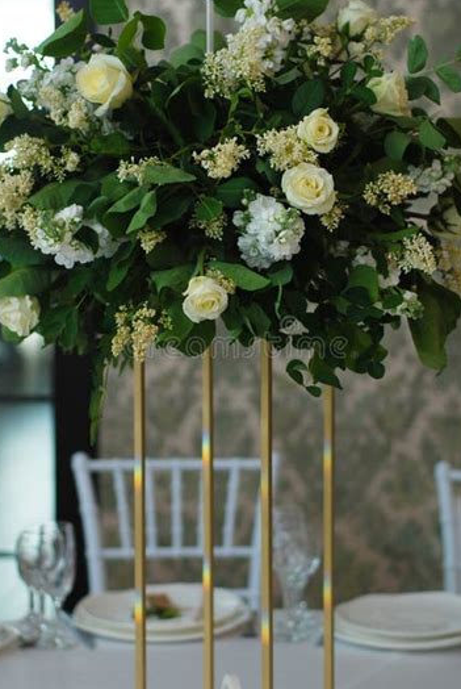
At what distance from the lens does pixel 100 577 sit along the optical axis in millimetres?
3199

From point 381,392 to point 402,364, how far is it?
0.10 m

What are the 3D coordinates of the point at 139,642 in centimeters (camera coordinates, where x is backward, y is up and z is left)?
(-175, -38, 11)

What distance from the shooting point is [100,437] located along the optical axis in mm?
4098

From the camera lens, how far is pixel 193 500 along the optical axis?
4074 millimetres

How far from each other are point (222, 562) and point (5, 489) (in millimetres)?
1530

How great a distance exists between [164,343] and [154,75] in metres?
0.32

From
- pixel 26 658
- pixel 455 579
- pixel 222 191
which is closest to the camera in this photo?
pixel 222 191

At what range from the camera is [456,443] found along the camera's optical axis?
4067mm

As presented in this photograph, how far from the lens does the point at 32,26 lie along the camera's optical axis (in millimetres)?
4206

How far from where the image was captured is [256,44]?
5.05 feet

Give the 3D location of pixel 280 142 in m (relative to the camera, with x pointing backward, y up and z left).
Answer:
(-1.50, 0.22, -0.05)

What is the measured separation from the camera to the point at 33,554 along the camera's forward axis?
2.48m

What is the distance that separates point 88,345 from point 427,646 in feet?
3.16

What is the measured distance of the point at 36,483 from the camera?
562 cm

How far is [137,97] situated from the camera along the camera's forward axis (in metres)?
1.59

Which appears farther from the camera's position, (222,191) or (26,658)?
(26,658)

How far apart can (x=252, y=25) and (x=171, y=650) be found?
125 centimetres

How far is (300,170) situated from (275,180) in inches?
2.1

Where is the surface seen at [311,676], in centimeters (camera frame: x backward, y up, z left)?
(-225, -54, -13)

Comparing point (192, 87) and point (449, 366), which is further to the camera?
point (449, 366)

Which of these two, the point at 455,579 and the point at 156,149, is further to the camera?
the point at 455,579

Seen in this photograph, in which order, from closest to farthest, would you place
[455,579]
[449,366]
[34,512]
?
[455,579] → [449,366] → [34,512]
